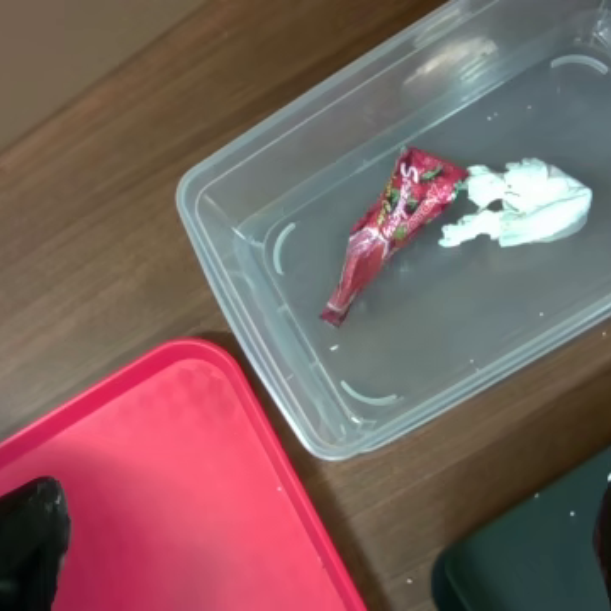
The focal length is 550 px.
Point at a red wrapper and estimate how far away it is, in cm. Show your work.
Pixel: (416, 196)
Edge pixels: (332, 323), (438, 158)
Span in the image = √((438 − 332)² + (323 − 158)²) = 196 px
True span ≈ 13.2 cm
Depth = focal length × true span / span in the image = 550 × 13.2 / 196 = 37.0 cm
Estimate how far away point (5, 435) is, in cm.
42.3
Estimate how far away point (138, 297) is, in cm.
42.4
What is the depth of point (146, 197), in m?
0.438
